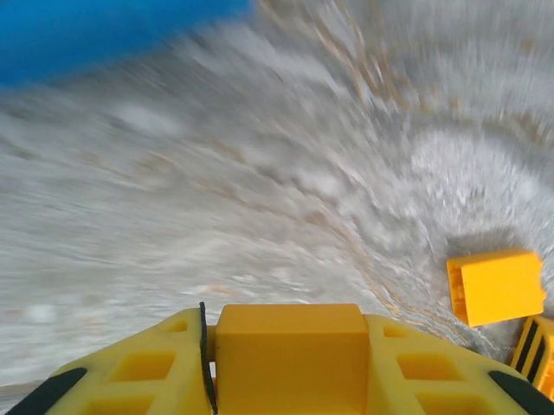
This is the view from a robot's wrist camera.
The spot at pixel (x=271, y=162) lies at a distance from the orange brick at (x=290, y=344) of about 4 in.
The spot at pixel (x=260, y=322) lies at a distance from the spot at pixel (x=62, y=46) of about 5 in.
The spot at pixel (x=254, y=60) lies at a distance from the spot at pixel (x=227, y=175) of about 2 in.
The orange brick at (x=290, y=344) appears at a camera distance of 3 in.
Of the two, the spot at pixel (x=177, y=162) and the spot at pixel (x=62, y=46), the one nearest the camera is the spot at pixel (x=62, y=46).
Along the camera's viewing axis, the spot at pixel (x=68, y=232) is 7 in out.
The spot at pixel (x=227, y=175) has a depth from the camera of 7 in.
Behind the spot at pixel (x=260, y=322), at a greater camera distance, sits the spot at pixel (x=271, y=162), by 4 in.
